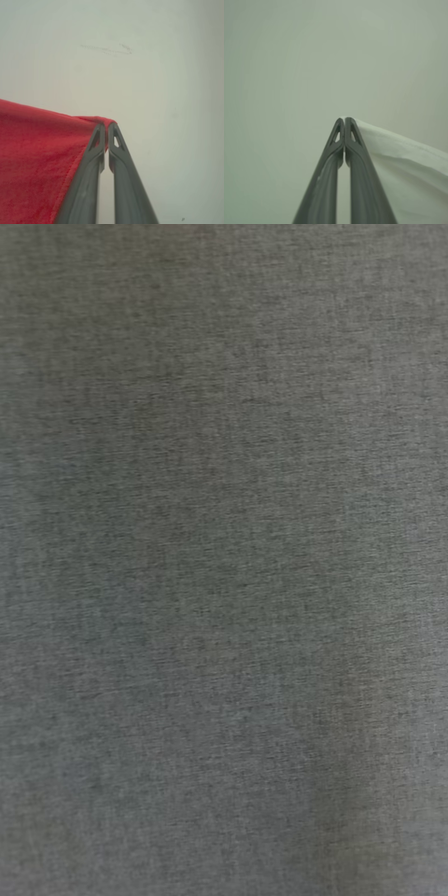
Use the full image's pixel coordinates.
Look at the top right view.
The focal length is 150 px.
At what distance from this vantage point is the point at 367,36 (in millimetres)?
403

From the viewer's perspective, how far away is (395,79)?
39.9cm

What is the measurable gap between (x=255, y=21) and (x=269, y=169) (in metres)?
0.36

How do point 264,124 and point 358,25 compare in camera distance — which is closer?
point 264,124

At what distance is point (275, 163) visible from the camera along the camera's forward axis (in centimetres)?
36.3

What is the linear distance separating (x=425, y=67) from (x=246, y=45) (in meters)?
0.46

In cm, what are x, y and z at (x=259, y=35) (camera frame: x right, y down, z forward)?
(-18.5, -18.8, 37.2)

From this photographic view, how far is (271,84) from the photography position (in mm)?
367

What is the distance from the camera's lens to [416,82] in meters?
0.39

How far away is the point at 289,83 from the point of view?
0.38 metres

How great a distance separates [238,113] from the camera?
35.2 cm

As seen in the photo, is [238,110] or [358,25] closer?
[238,110]

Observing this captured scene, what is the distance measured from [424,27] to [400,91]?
7.59 inches

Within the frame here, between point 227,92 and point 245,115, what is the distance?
0.07m

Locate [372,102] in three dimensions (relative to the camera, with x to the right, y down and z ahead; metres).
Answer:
(0.099, -0.025, 0.396)

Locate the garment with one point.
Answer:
(423, 174)

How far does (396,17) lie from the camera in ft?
1.34
